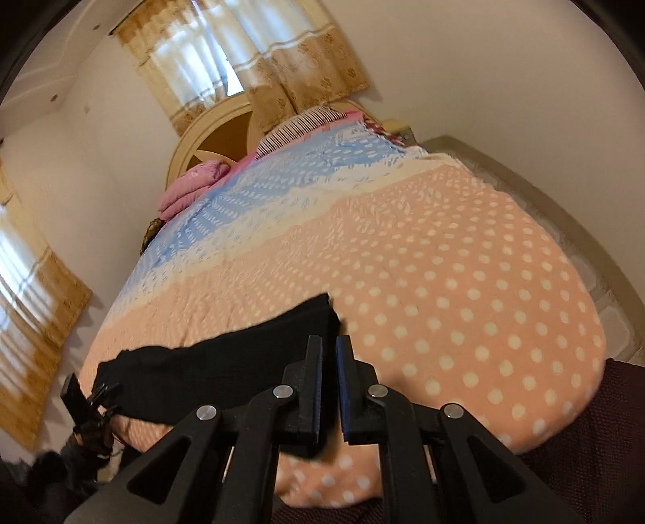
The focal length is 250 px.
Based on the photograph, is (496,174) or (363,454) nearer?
(363,454)

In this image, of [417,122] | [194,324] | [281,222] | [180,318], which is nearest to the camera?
[194,324]

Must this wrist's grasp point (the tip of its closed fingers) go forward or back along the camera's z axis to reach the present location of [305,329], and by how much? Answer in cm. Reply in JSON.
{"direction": "forward", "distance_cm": 7.5}

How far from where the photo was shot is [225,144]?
1671mm

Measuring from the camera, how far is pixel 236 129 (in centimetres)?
159.9

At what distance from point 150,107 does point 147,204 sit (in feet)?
3.290

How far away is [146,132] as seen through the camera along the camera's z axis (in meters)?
1.498

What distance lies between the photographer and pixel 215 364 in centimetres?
25.3

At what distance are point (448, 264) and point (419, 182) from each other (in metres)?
0.224

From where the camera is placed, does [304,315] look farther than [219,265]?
No

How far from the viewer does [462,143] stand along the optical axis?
5.030ft

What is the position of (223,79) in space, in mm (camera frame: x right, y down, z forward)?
(-786, -1522, 1325)

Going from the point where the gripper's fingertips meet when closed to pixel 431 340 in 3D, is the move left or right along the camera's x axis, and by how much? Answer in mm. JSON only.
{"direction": "right", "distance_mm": 74}

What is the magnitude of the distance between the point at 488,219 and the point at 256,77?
1.888m

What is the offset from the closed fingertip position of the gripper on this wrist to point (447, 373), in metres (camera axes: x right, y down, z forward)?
(0.078, 0.026, 0.009)

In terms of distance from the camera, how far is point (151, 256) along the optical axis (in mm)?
1122

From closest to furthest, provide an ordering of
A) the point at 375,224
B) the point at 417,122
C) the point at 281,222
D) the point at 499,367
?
1. the point at 499,367
2. the point at 375,224
3. the point at 281,222
4. the point at 417,122

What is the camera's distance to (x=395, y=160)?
482 mm

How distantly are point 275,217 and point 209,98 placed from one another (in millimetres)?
1719

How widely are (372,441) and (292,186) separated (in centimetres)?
72.3

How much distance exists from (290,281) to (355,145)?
26.04 inches

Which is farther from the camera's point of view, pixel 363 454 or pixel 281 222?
pixel 281 222

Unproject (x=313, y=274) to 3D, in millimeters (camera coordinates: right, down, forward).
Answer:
(-15, -3, 299)

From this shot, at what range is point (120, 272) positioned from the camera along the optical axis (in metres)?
1.783

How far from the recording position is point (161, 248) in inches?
44.19

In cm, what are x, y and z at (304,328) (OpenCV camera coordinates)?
(-1.8, 4.4, 20.6)

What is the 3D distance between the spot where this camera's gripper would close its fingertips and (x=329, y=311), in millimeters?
85
